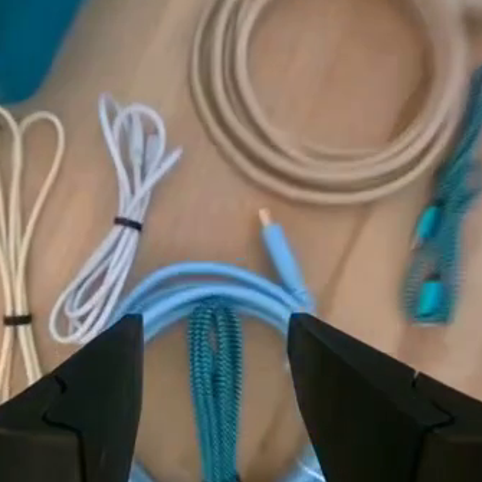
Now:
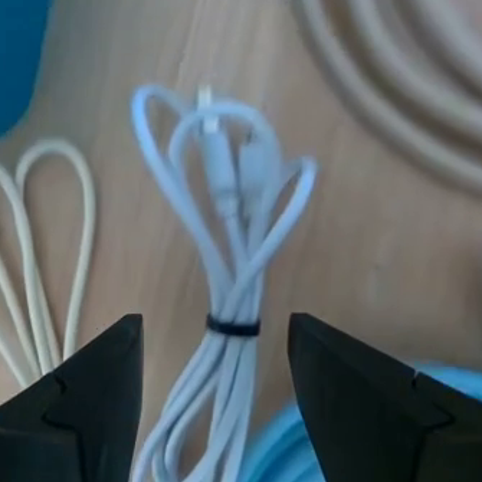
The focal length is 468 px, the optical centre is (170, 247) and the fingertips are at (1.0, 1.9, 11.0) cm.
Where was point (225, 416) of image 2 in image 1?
[112, 275]
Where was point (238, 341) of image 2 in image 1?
[129, 230]
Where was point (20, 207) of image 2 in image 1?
[19, 144]
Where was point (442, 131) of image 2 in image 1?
[245, 151]
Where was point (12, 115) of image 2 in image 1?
[28, 91]
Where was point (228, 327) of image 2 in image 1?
[125, 221]
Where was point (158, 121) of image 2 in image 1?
[109, 112]
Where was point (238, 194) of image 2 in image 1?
[143, 156]
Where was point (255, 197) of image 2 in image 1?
[151, 159]
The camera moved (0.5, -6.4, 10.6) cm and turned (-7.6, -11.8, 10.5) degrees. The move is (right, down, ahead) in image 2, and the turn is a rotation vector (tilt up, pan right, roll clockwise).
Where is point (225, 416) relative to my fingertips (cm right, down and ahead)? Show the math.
Same point in image 1: (112, 275)
Lens distortion: small
Without the rotation = (112, 275) rotated by (7.6, 11.8, -10.5) degrees = (209, 214)
Disparity in y = 214 − 416 = -202 px
Pixels from centre = 214 − 247 = -33 px
Depth = (focal length × move down − pixels from centre × move ahead) / disparity = (468 × (-6.4) − (-33) × 10.6) / (-202) = (-2995.2 − (-349.8)) / (-202) = -2645.4 / (-202) = 13.1 cm
Right of the camera = (x − centre x) × depth / focal length = (225 − 170) × 13.1 / 468 = 1.5 cm
Down from the camera = (y − centre y) × depth / focal length = (416 − 247) × 13.1 / 468 = 4.7 cm
Offset = (right, down, depth) − fingertips = (1.5, 4.7, 13.1) − (1.0, 1.9, 11.0) = (0.5, 2.8, 2.1) cm
Would the fingertips close on that exact spot? no
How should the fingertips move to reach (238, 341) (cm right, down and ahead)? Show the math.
Same point in image 1: (129, 230)
Lens distortion: small
Without the rotation = (129, 230) rotated by (7.6, 11.8, -10.5) degrees = (217, 166)
Disparity in y = 166 − 341 = -175 px
Pixels from centre = 166 − 247 = -81 px
Depth = (focal length × move down − pixels from centre × move ahead) / disparity = (468 × (-6.4) − (-81) × 10.6) / (-175) = (-2995.2 − (-858.6)) / (-175) = -2136.6 / (-175) = 12.2 cm
Right of the camera = (x − centre x) × depth / focal length = (238 − 170) × 12.2 / 468 = 1.8 cm
Down from the camera = (y − centre y) × depth / focal length = (341 − 247) × 12.2 / 468 = 2.5 cm
Offset = (right, down, depth) − fingertips = (1.8, 2.5, 12.2) − (1.0, 1.9, 11.0) = (0.8, 0.6, 1.2) cm
Would the fingertips close on that exact spot? maybe
